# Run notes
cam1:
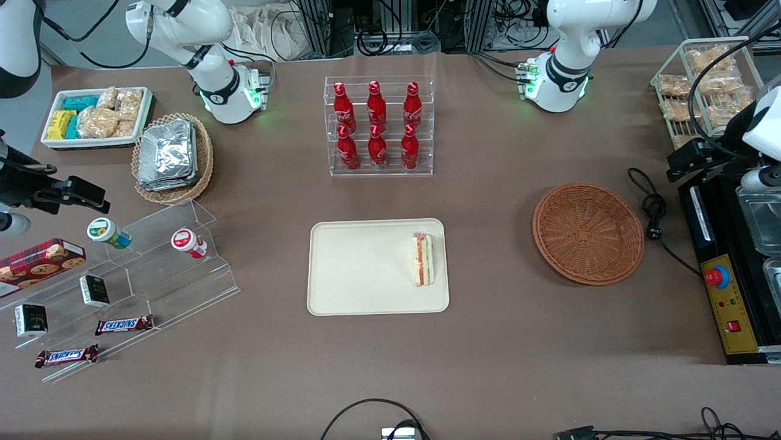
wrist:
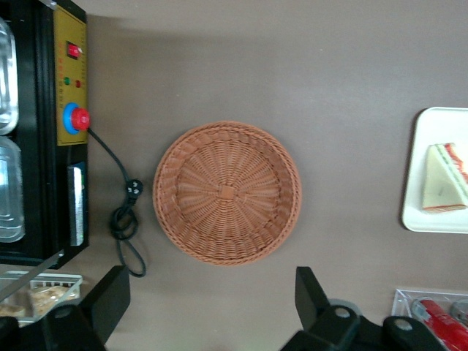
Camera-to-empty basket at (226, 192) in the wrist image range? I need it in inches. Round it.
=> 24
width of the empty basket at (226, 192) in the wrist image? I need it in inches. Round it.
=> 11
